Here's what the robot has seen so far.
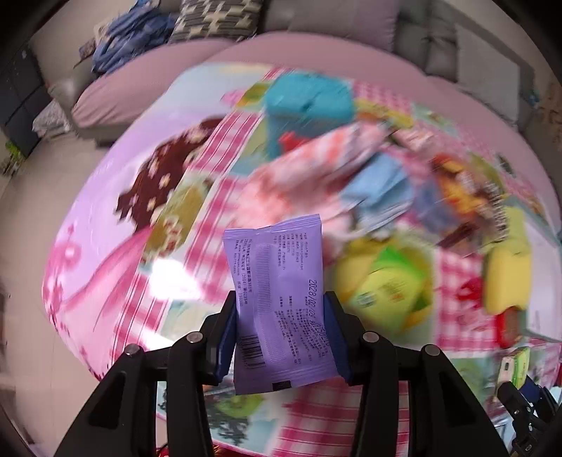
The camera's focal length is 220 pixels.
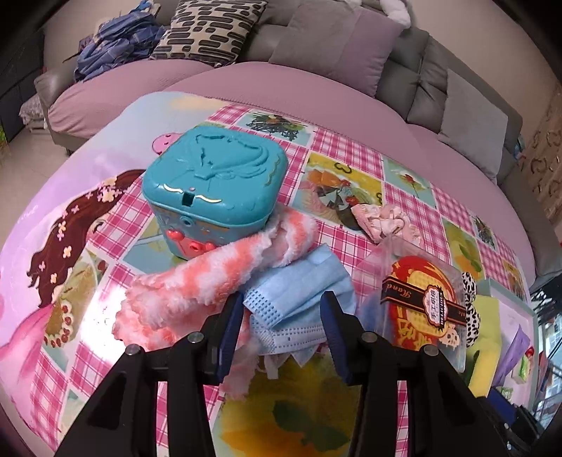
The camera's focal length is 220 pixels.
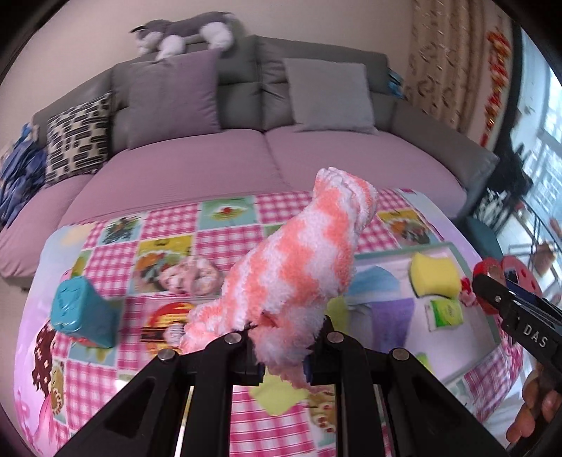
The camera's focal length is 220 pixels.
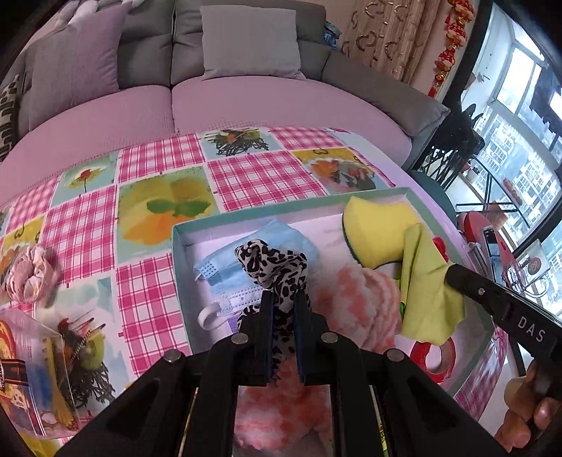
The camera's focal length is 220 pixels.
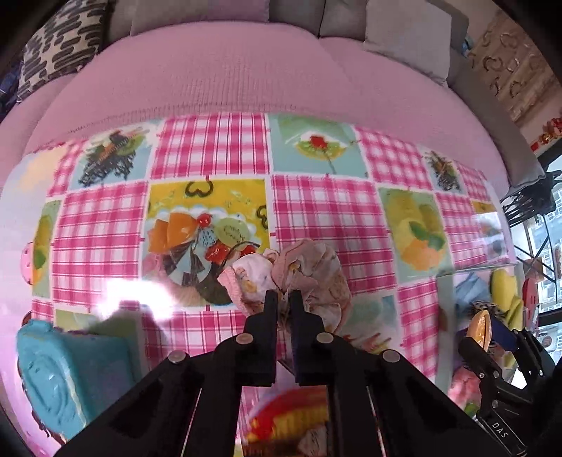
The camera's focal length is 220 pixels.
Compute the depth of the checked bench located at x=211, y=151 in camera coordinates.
Around 0.200 m.
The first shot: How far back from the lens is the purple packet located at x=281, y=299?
Around 0.107 m.
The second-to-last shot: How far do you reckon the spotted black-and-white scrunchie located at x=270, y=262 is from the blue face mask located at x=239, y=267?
Around 0.033 m.
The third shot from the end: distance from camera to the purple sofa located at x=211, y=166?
Around 0.579 m.
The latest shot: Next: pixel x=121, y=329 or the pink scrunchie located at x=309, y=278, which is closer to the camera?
The pink scrunchie located at x=309, y=278.
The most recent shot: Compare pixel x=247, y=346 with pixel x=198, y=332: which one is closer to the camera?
Pixel x=247, y=346.
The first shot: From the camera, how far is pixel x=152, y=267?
Around 0.177 m.
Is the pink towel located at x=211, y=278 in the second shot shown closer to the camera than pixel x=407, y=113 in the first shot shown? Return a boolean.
True
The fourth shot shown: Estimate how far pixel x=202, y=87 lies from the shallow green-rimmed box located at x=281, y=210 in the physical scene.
Around 0.598 m.
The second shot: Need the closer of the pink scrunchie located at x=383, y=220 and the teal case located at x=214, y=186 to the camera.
The teal case.
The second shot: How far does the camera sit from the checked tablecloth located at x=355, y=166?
Around 0.295 m.
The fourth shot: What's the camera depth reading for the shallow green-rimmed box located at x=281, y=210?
Around 0.197 m.
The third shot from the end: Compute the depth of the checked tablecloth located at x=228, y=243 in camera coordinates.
Around 0.366 m.
